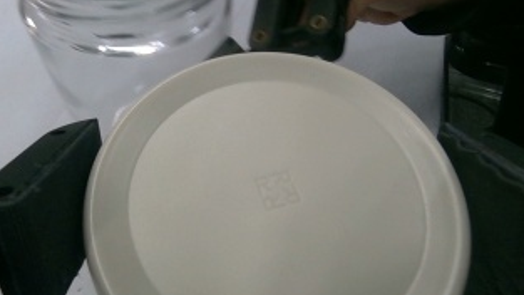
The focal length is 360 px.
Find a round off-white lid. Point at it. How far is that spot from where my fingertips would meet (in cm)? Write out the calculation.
Where the fingertips would meet: pixel (260, 157), depth ≈ 10.8 cm
Round off-white lid: pixel (278, 223), depth ≈ 7.8 cm
Forward = object depth − fingertip depth = 7.8 − 10.8 = -3.0 cm
Right of the fingertips ≈ 0.3 cm
Down from the fingertips ≈ 1.5 cm
Total distance = √(forward² + right² + down²) = √((-3.0)² + 0.3² + 1.5²) = 3.4 cm
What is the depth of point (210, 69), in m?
0.09
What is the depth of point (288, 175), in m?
0.08
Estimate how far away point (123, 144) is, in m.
0.08
